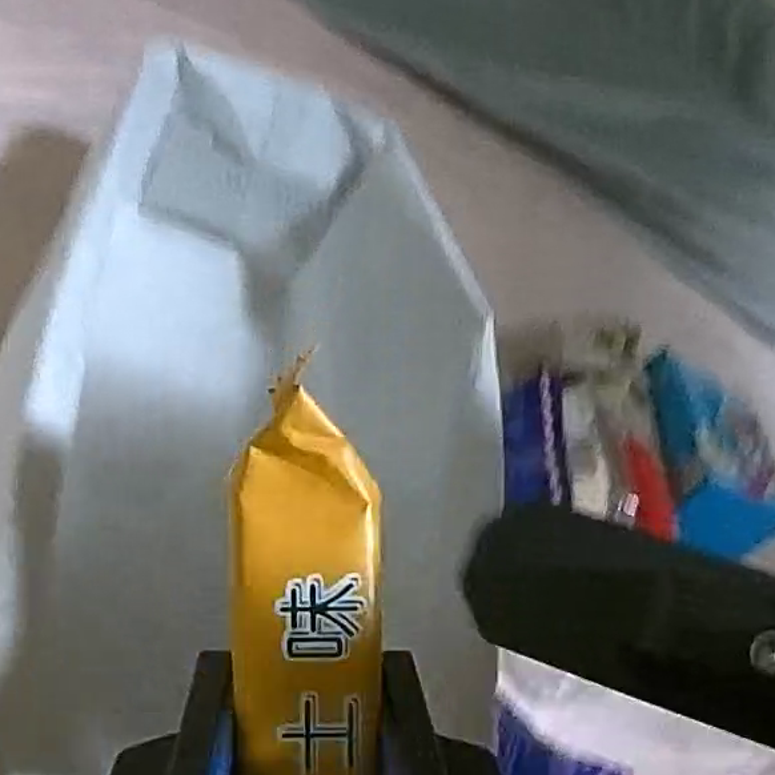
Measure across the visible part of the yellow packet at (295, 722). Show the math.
Physical size ≈ 1.9 cm
Endpoints: (237, 723), (379, 721)
Size in the image = √((379 - 237)² + (723 - 721)²) = 142 px
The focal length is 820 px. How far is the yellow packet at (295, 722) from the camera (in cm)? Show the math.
Distance = focal length · physical size / size in the image = 820 · 1.9 / 142 = 11.0 cm
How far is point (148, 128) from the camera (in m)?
0.310
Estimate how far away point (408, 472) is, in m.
0.259
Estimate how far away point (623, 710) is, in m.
0.346
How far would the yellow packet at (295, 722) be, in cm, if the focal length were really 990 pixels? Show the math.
Distance = focal length · physical size / size in the image = 990 · 1.9 / 142 = 13.2 cm
